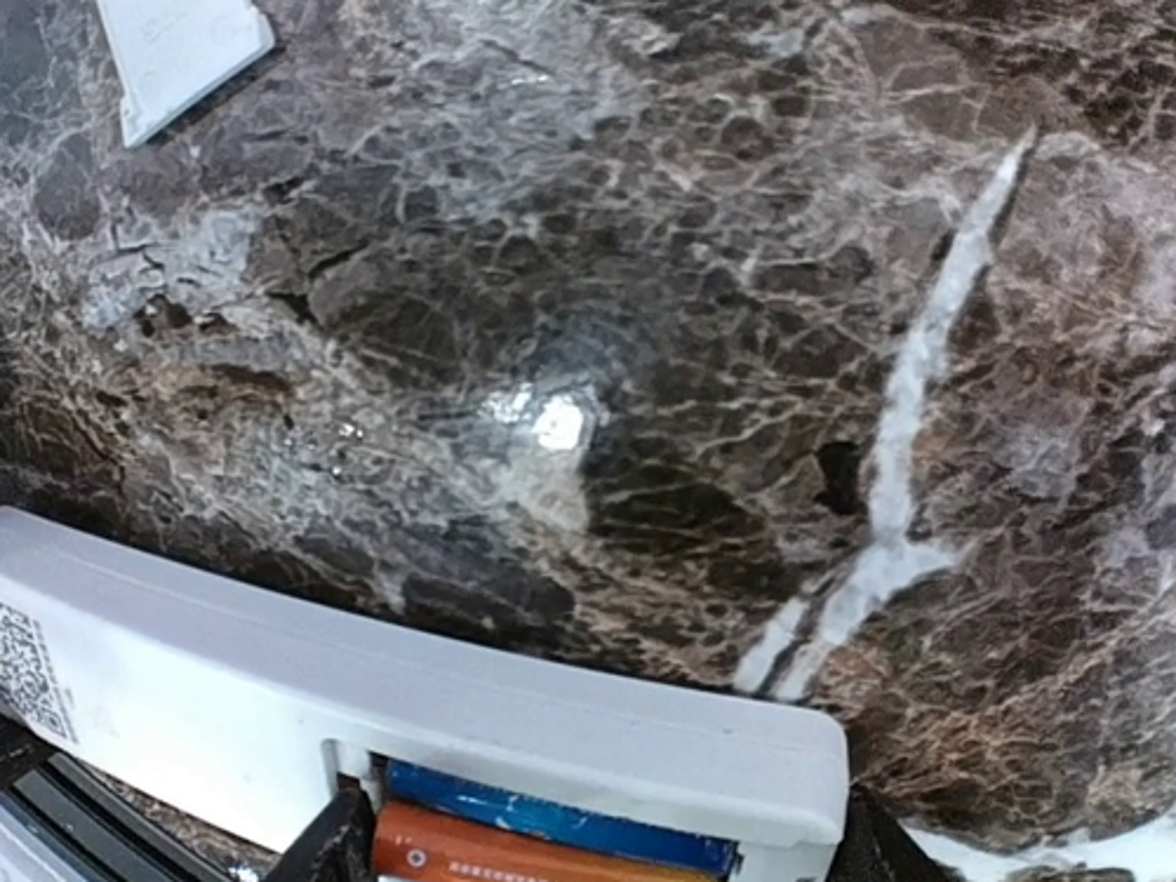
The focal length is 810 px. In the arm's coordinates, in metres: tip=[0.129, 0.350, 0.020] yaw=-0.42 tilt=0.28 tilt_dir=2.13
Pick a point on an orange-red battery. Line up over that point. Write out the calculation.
Orange-red battery: at (438, 852)
Spot straight below the gripper: (599, 829)
Offset right in the picture ≈ -0.017 m
Offset up in the picture ≈ 0.002 m
Picture right, in the arm's axes = (cos(yaw), sin(yaw)) = (cos(-0.42), sin(-0.42)) = (0.913, -0.408)
Picture up, in the arm's axes = (-sin(yaw), cos(yaw)) = (0.408, 0.913)
Move = offset right × picture right + offset up × picture up = -0.017 × (0.913, -0.408) + 0.002 × (0.408, 0.913) = (-0.015, 0.009) m
Target = tip + move = (0.129, 0.350) + (-0.015, 0.009) = (0.114, 0.359) m
Distance to move = √((-0.015)² + 0.009²) = 0.017 m
Lined up before moving (within 0.02 m)? 0.017 < 0.02, so yes
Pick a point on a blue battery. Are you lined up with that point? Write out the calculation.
Blue battery: at (485, 805)
Spot straight below the gripper: (599, 829)
Offset right in the picture ≈ -0.013 m
Offset up in the picture ≈ 0.009 m
Picture right, in the arm's axes = (cos(yaw), sin(yaw)) = (cos(-0.42), sin(-0.42)) = (0.913, -0.408)
Picture up, in the arm's axes = (-sin(yaw), cos(yaw)) = (0.408, 0.913)
Move = offset right × picture right + offset up × picture up = -0.013 × (0.913, -0.408) + 0.009 × (0.408, 0.913) = (-0.008, 0.014) m
Target = tip + move = (0.129, 0.350) + (-0.008, 0.014) = (0.121, 0.364) m
Distance to move = √((-0.008)² + 0.014²) = 0.016 m
Lined up (within 0.02 m)? 0.016 < 0.02, so yes
